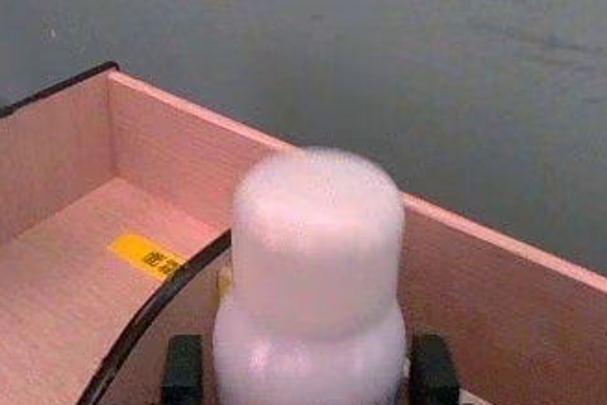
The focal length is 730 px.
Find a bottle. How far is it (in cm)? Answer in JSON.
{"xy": [311, 300], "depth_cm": 14.0}
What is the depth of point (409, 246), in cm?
24.3
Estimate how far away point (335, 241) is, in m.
0.14
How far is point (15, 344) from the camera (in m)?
0.25
